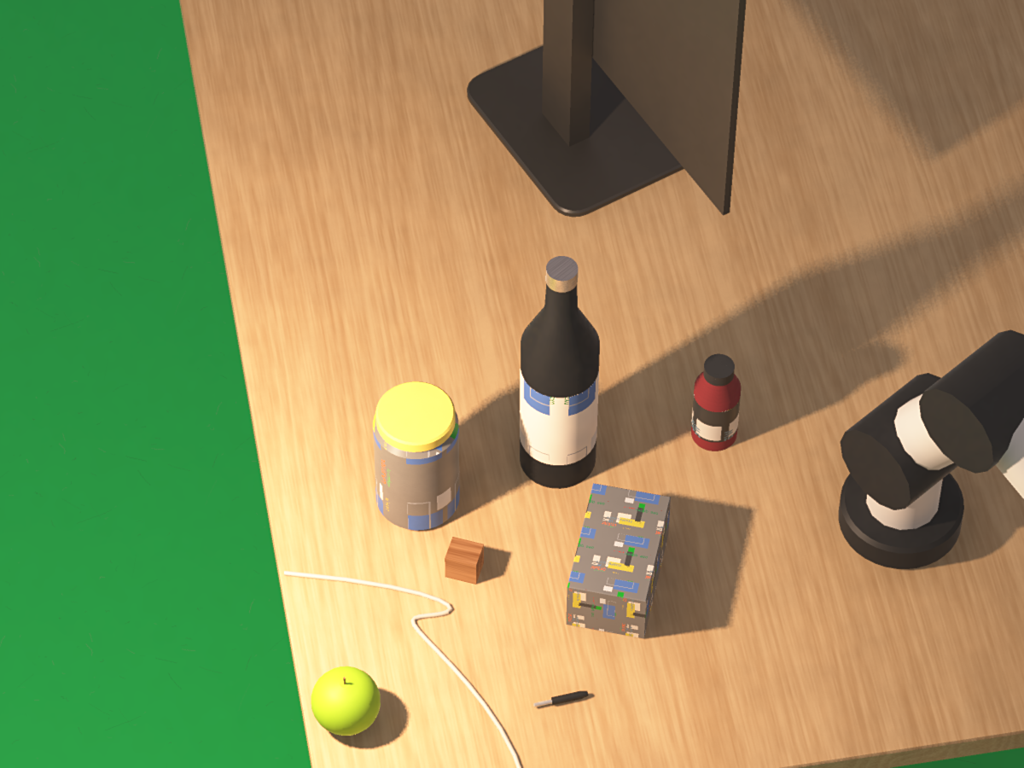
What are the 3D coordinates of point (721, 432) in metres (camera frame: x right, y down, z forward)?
(0.207, 0.048, 3.819)

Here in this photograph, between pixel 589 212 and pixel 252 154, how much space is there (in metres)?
0.363

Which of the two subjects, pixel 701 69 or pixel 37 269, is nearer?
pixel 701 69

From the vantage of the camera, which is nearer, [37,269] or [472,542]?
[472,542]

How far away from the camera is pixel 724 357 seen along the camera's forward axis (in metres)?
3.776

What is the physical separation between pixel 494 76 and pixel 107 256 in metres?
1.141

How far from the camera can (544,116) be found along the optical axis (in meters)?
4.094

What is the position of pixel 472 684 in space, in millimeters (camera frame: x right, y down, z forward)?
(-38, 286, 3678)

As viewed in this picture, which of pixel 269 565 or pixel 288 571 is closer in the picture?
pixel 288 571

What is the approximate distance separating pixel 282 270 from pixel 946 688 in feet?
2.704

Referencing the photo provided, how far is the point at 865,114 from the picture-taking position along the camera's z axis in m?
4.110

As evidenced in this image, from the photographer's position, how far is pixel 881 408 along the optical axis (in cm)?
367.3

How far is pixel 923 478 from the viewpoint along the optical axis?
364.7cm

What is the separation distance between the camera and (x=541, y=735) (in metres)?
3.645

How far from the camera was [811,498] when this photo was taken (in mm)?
3810

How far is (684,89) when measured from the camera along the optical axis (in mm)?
3802

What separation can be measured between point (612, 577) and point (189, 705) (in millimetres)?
1165

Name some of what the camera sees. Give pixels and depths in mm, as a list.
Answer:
- bottle [716,404]: 3782 mm
- plug [563,698]: 3660 mm
